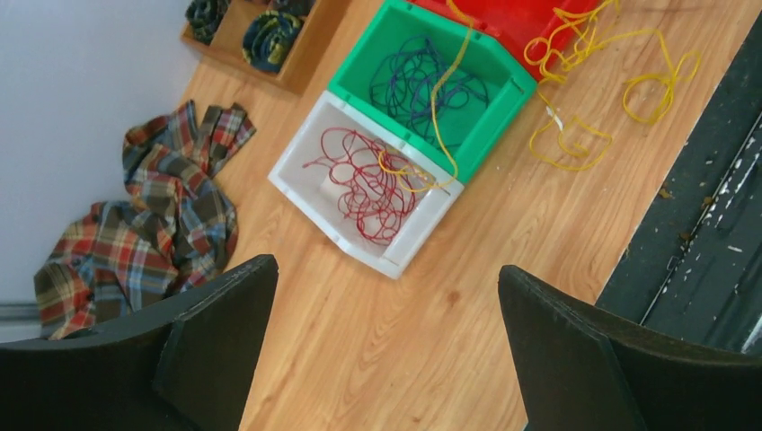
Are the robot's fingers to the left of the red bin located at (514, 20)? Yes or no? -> Yes
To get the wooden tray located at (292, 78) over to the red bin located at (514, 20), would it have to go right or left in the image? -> Right
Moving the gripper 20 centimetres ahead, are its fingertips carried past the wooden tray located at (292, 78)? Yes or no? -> No
